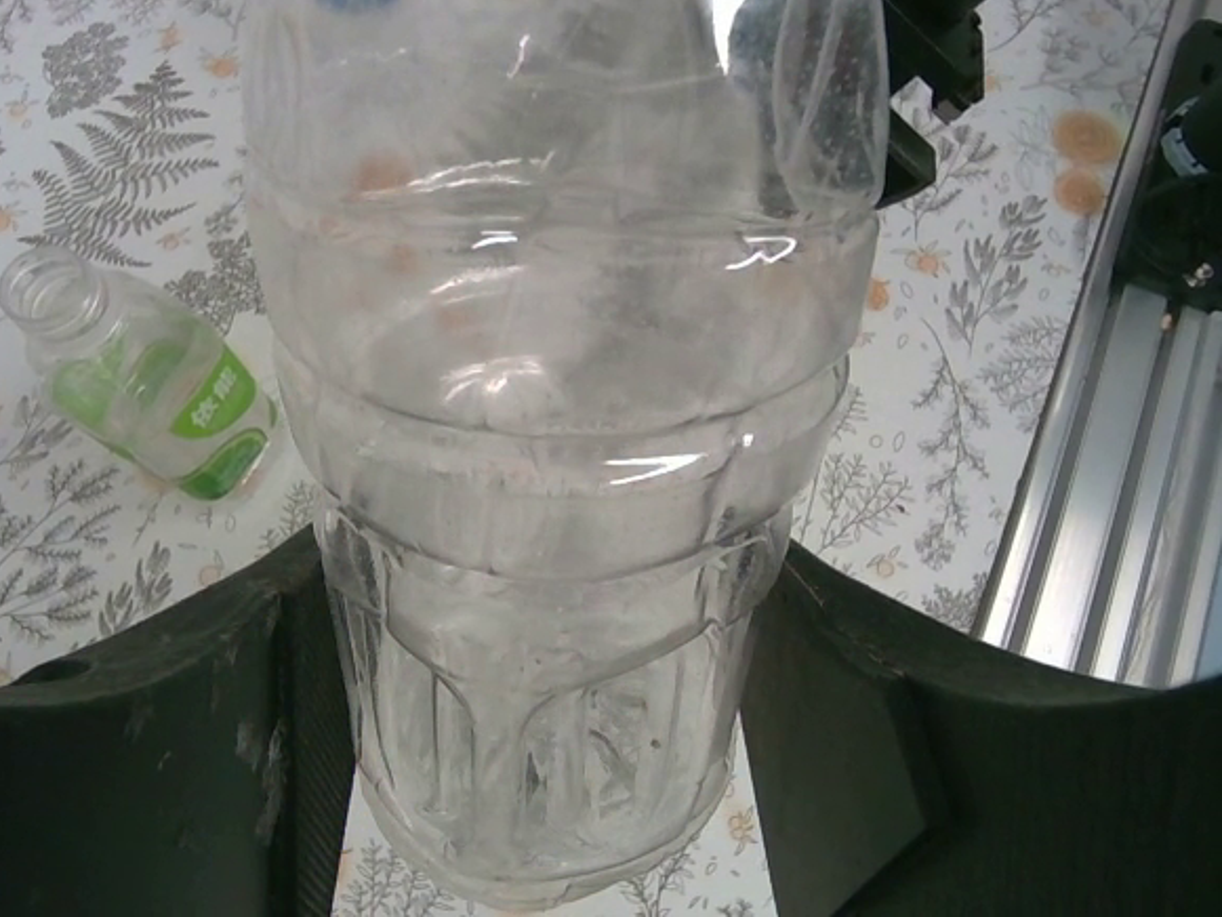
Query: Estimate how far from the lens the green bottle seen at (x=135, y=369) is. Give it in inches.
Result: Approximately 11.2 inches.
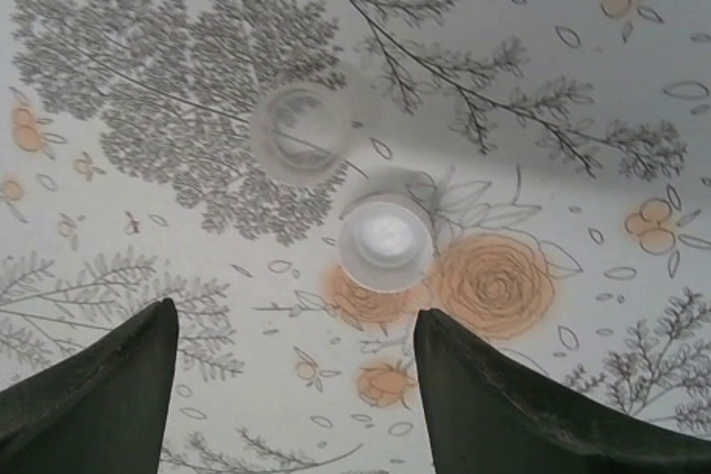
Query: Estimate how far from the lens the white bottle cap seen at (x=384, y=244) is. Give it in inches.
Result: Approximately 7.9 inches.
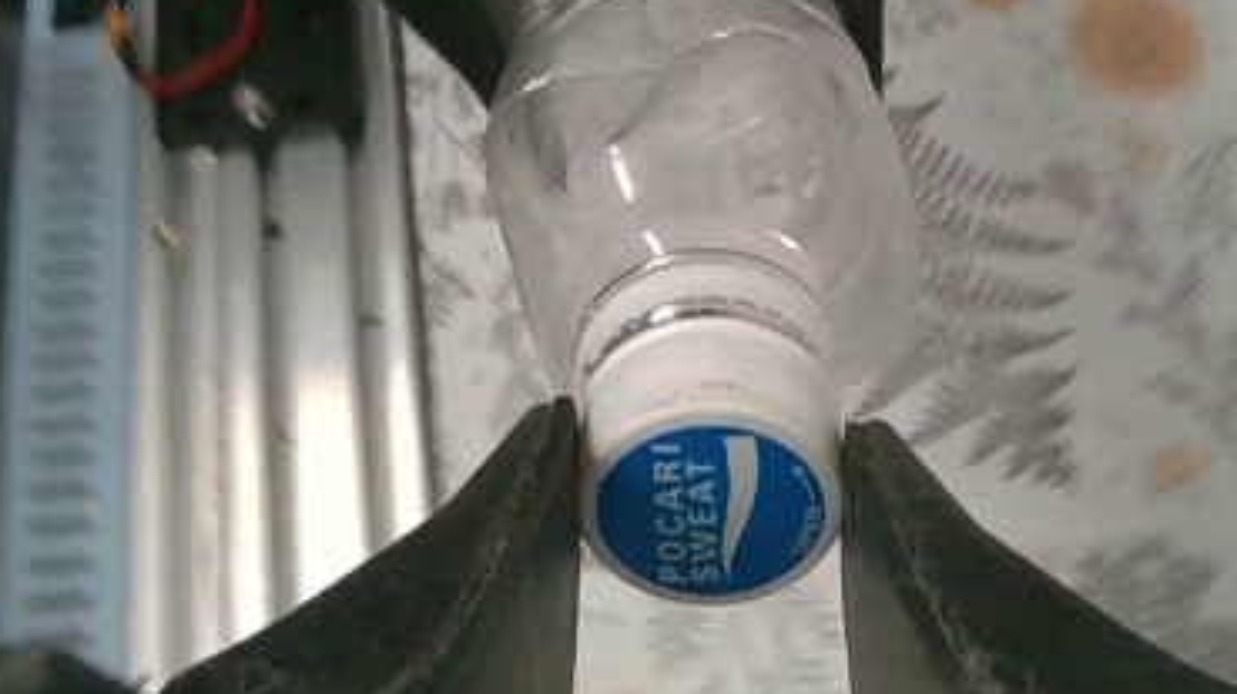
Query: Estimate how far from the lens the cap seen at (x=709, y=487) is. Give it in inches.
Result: Approximately 5.4 inches.
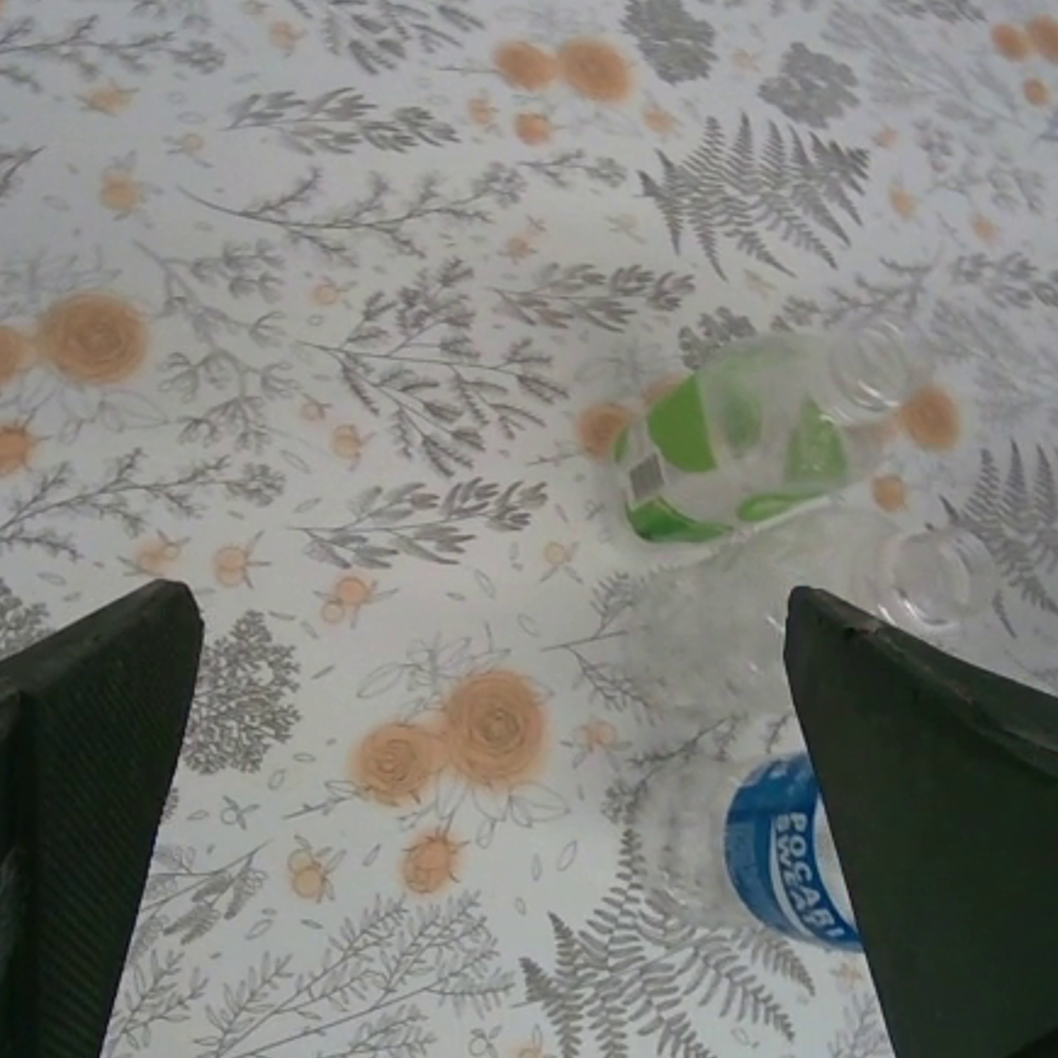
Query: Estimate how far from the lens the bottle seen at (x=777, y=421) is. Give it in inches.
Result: Approximately 12.4 inches.
